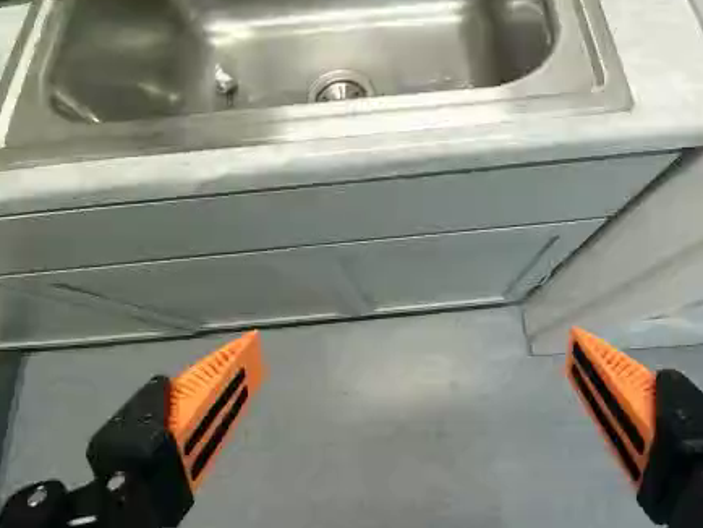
**Question:** How long would a straight line from the spot at pixel (x=443, y=300) to the counter at (x=674, y=55) be in cm? A rough figure will do. Say it as you would aloud.
**Answer:** seventy-one centimetres

**Question:** How long would a straight line from the spot at pixel (x=55, y=132) to the spot at pixel (x=201, y=525) be in cm? A rough figure will do. Say it as you would aloud.
**Answer:** one hundred seven centimetres

**Question:** How long would a straight line from the spot at pixel (x=433, y=476) to the spot at pixel (x=83, y=396) be in cm? A rough figure will do. Say it as you would aloud.
**Answer:** one hundred three centimetres

